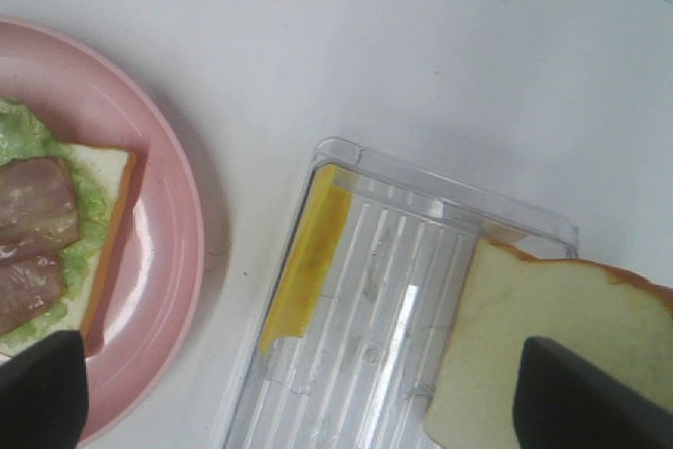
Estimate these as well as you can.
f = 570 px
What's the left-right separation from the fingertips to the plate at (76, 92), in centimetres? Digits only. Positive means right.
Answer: -10.9
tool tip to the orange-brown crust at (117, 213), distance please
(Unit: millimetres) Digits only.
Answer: 181
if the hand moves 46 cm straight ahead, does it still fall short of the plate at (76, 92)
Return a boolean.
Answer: false
